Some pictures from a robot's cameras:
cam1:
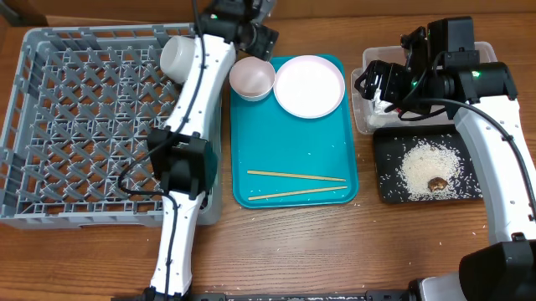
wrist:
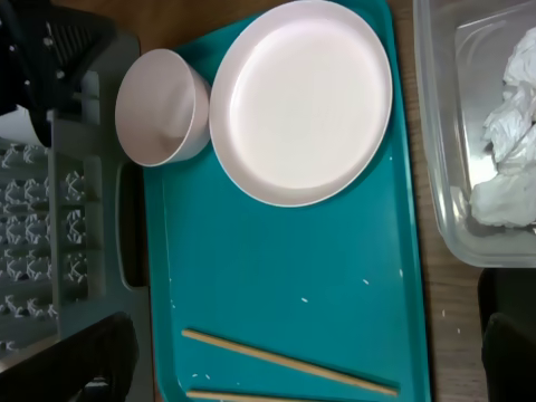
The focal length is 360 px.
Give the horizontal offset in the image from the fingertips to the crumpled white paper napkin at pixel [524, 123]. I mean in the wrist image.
right 12.7 cm
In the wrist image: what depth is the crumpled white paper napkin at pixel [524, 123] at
roughly 21.4 cm
